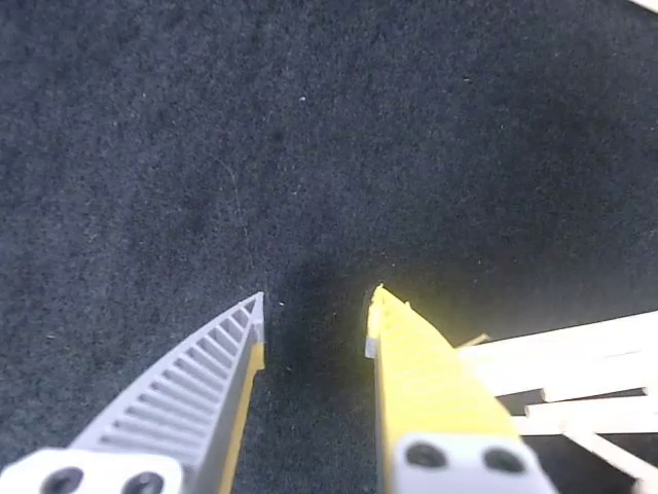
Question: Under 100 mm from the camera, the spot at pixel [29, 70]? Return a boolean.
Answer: false

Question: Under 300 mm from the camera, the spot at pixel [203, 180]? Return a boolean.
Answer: true

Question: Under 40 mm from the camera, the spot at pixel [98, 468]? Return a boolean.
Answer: false

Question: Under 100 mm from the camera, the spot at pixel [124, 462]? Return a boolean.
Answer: true

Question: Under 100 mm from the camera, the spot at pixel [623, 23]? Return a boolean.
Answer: false

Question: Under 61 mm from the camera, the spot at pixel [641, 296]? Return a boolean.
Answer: false

